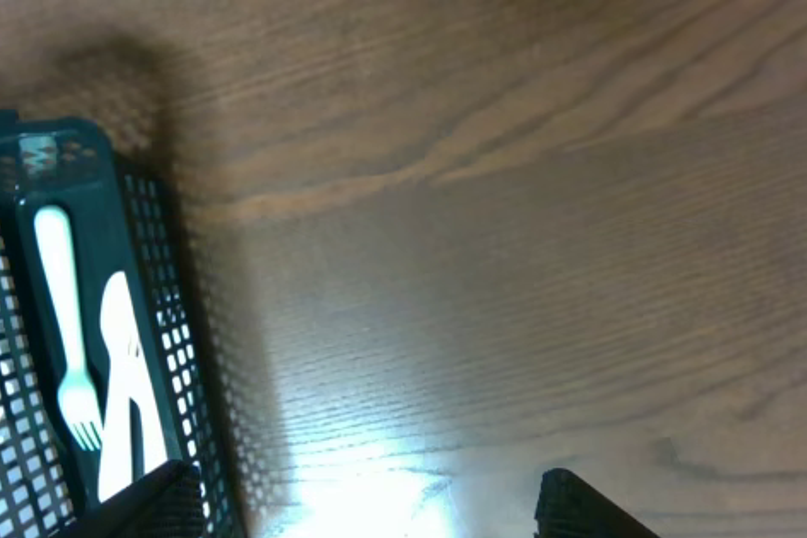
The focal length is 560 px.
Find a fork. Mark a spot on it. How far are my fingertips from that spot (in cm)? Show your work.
Where the fingertips would meet: at (364, 508), depth ≈ 9.5 cm
Fork: at (75, 395), depth ≈ 34.9 cm
Ahead = object depth - fingertip depth = 34.9 - 9.5 = 25.4 cm
Right of the fingertips ≈ -18.3 cm
Down from the fingertips ≈ 2.2 cm
Distance = √(ahead² + right² + down²) = √(25.4² + (-18.3)² + 2.2²) = 31.4 cm
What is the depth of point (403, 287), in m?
0.337
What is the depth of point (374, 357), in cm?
34.5
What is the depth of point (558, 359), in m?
0.334
